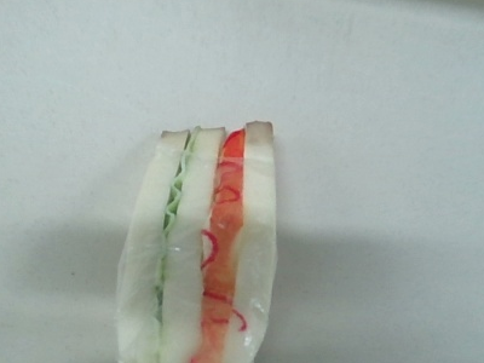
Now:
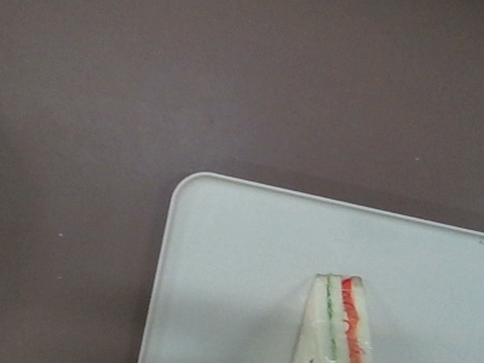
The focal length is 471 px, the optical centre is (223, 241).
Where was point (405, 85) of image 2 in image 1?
out of view
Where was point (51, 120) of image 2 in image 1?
out of view
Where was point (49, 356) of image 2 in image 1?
out of view
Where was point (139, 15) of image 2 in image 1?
out of view
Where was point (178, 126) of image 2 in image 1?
out of view
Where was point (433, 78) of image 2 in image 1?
out of view
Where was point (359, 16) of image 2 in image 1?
out of view
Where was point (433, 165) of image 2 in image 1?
out of view
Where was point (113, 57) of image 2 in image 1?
out of view
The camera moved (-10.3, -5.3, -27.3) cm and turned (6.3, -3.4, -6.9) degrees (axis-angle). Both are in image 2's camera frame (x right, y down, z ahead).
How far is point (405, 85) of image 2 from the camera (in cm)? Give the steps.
Match in image 1: out of view, so can't triangulate
Depth ≈ 47.1 cm
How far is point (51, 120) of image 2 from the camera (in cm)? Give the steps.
Match in image 1: out of view, so can't triangulate
Depth ≈ 45.9 cm
